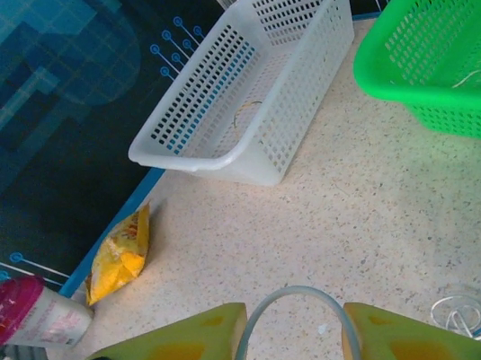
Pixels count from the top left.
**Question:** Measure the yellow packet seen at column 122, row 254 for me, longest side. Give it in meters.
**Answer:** 0.158 m

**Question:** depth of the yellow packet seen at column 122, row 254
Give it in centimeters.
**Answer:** 49.0 cm

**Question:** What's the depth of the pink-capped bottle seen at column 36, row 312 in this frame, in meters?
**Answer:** 0.459 m

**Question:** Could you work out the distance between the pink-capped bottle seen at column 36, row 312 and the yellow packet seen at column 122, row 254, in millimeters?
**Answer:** 127 mm

